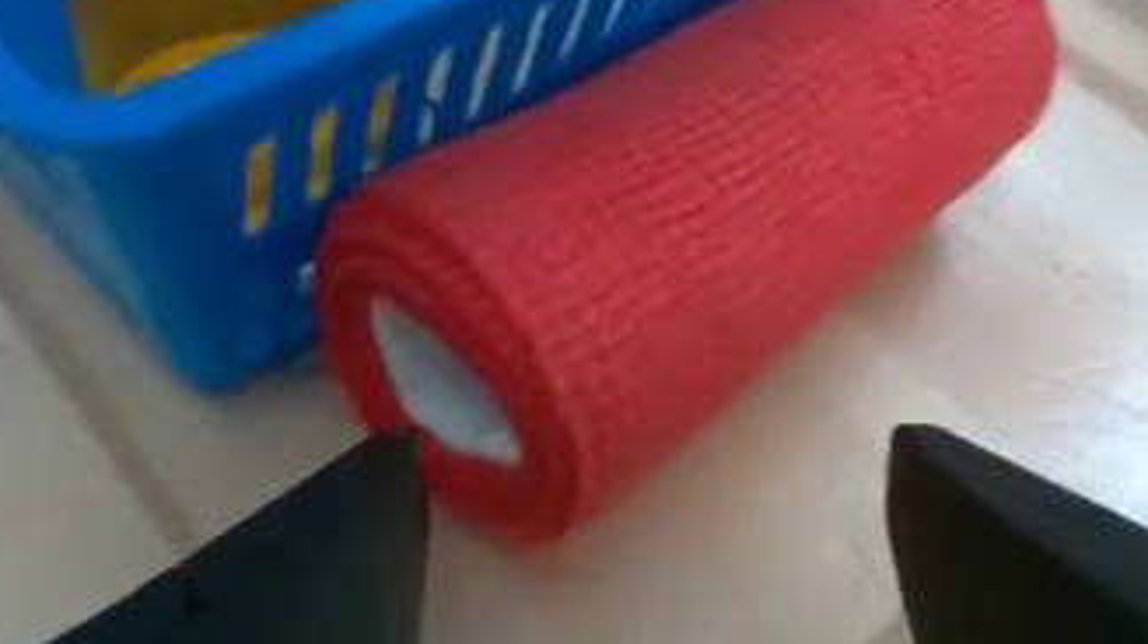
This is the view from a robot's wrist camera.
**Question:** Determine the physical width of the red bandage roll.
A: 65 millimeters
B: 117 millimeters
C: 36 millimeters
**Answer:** C

